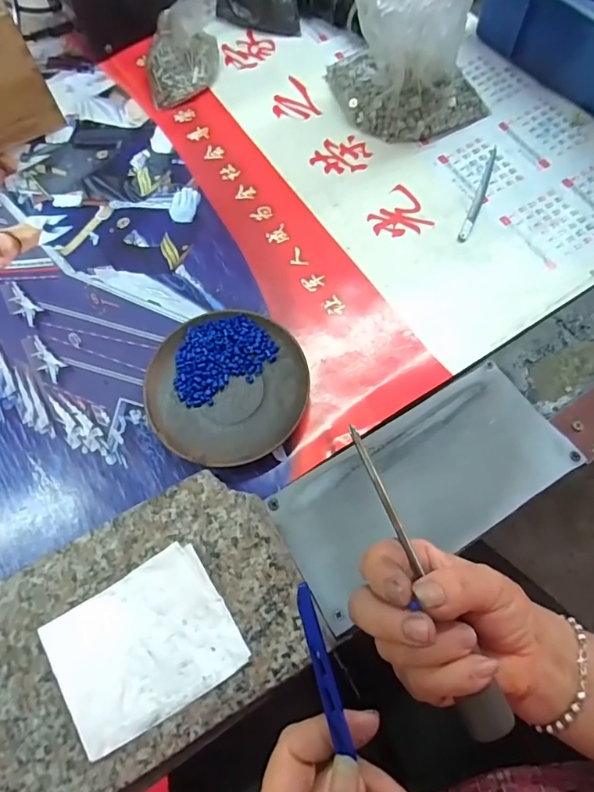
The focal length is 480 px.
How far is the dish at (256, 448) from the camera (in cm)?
34.9
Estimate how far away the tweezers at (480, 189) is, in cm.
41.1
